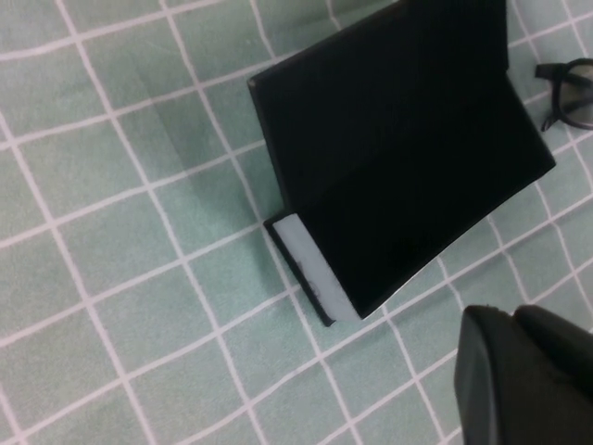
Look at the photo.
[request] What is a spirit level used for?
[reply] Checking whether a surface is level.
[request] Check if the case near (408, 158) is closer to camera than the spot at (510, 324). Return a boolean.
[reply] False
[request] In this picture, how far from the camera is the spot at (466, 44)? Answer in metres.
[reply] 0.296 meters.
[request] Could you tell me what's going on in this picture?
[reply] A black, box-like object with a pale strip lies on a green checked cloth, with part of a pair of dark-framed glasses at the right edge.
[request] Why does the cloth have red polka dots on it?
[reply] It doesn't; it has pale grid lines.
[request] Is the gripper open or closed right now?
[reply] It's hard to tell, because only a dark part of it shows at the corner of the view.
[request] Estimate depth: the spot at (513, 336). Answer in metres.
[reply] 0.094 meters.
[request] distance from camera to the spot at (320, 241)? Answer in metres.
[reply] 0.263 meters.
